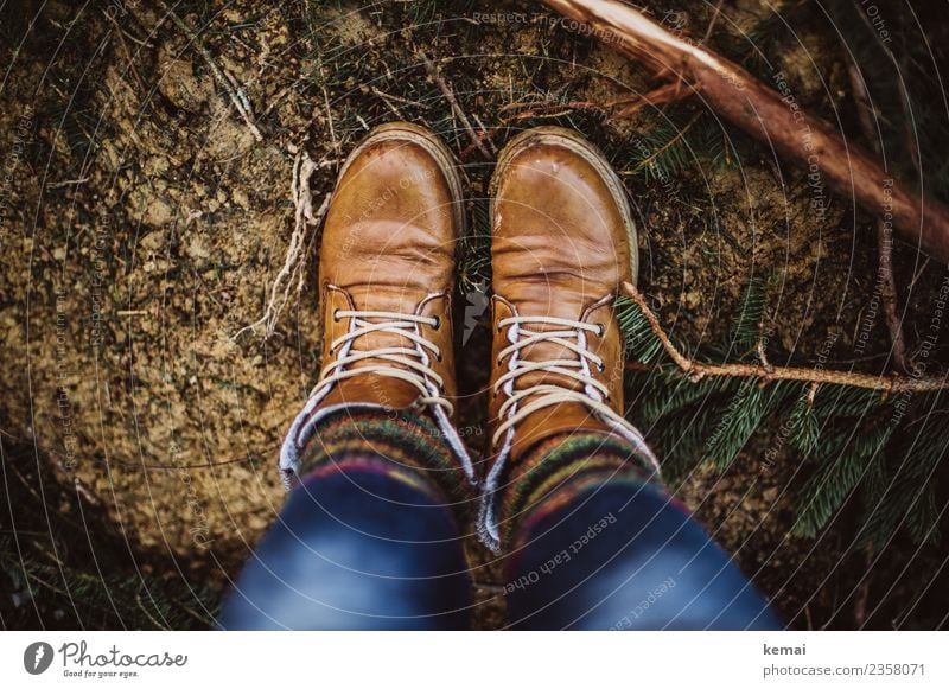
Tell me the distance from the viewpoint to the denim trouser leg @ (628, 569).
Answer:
About 42.7 centimetres
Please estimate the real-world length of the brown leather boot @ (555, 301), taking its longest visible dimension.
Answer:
About 26.5 centimetres
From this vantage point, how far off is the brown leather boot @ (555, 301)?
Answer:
About 47.1 centimetres
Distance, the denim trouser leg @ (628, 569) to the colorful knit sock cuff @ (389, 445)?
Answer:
About 15.6 centimetres
